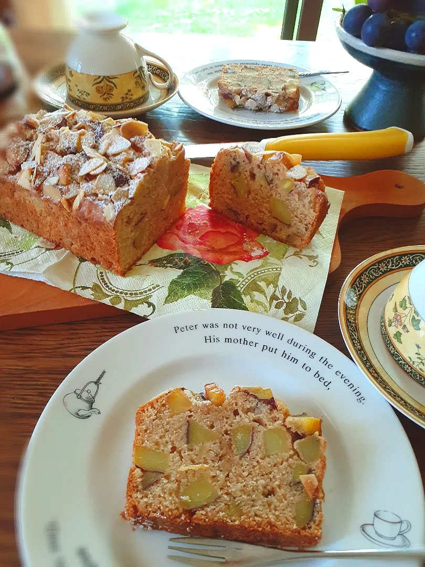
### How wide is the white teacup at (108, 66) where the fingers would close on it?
Roughly 3.5 inches.

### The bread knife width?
Roughly 1.1 inches.

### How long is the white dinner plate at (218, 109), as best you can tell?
Roughly 7.3 inches.

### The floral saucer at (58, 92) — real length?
Roughly 6.0 inches.

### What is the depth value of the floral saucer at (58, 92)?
Roughly 27.5 inches.

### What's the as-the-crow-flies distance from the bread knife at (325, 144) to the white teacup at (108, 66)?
Roughly 9.1 inches.

